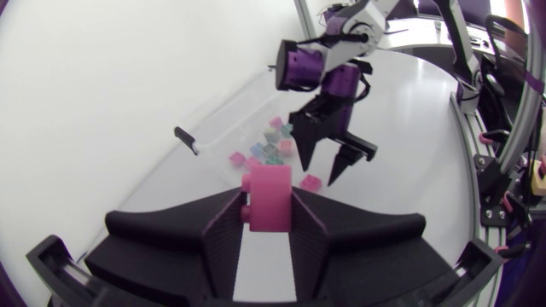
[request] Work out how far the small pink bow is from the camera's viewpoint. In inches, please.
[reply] I don't see a small pink bow.
